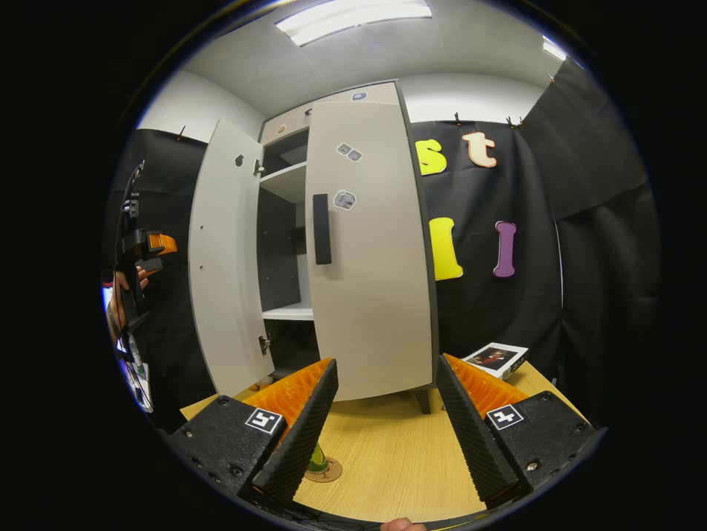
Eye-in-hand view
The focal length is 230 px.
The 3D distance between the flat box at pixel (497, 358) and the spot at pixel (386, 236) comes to four hundred eighty millimetres.
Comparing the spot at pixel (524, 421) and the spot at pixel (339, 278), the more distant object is the spot at pixel (339, 278).
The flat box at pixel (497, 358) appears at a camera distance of four hundred sixty-two millimetres.
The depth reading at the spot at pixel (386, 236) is four hundred twelve millimetres.
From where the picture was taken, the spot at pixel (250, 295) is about six hundred sixty-one millimetres away.
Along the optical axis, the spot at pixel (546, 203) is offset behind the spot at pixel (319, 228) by three hundred fifty-four millimetres.
